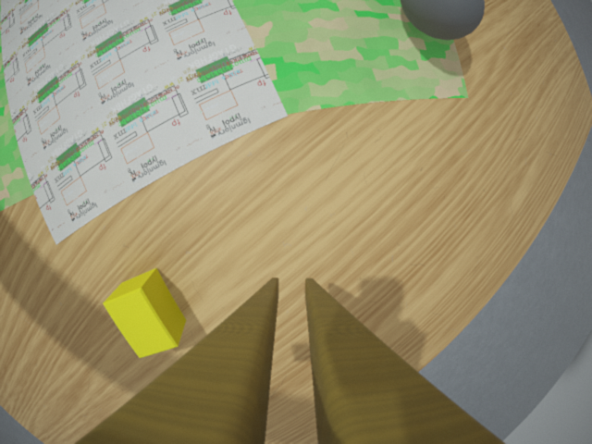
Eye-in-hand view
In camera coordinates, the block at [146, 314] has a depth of 15.1 cm.
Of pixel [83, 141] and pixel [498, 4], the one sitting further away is pixel [498, 4].
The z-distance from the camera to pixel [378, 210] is 20.6 cm.
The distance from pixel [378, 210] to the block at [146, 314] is 18.2 cm.
